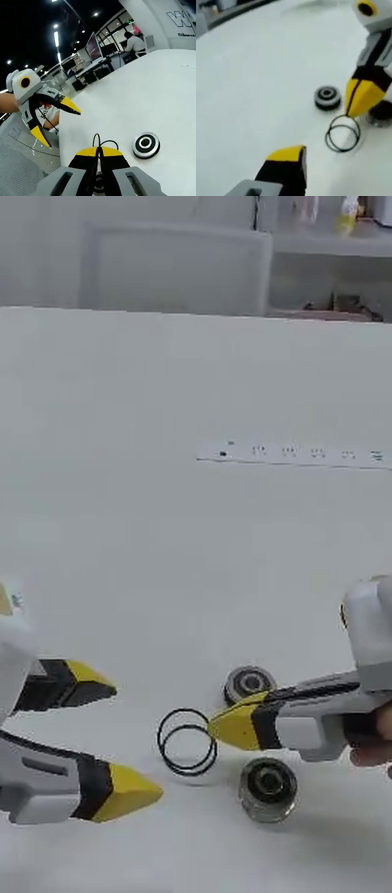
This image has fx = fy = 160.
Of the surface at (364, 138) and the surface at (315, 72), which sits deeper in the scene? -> The surface at (315, 72)
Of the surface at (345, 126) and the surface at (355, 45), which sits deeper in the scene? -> The surface at (355, 45)
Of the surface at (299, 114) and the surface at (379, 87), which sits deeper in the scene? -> The surface at (299, 114)
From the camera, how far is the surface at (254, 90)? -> 0.323 m
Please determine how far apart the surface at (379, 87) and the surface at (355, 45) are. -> 0.253 m
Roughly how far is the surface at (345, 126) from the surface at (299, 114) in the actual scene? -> 0.074 m
